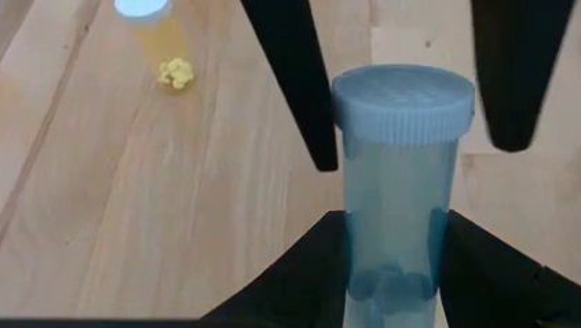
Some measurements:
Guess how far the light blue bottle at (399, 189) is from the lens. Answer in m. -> 0.080 meters
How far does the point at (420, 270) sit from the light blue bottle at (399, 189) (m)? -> 0.022 meters
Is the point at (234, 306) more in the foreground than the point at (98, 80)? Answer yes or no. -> yes
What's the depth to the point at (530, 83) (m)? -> 0.071 meters
